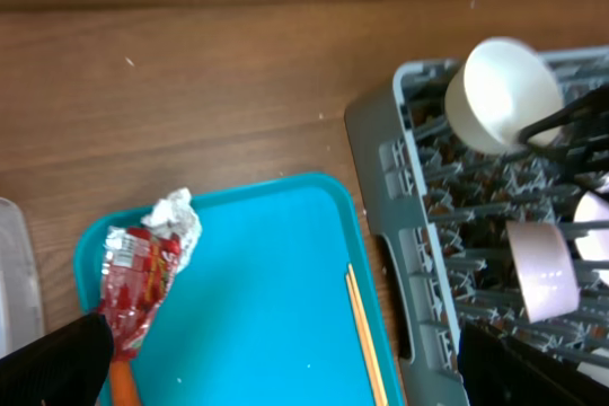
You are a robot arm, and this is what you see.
Q: After a quarter turn clockwise, is the red snack wrapper at (141, 261) below or above the white cup at (504, 95)?
Options: below | above
A: above
Q: Which half of the picture (left or right) would you mask so that the white cup at (504, 95) disappears?
Options: left | right
A: right
Q: If the red snack wrapper at (141, 261) were pushed sideways toward the image's nearest edge, would it go left or right?
Options: right | left
A: left
Q: Plotting raw top-origin pixel (x, y) centers on a standard y-up chart, which point sits nearer the chart's top, the red snack wrapper at (141, 261) or the white cup at (504, 95)?
Options: the white cup | the red snack wrapper
A: the red snack wrapper
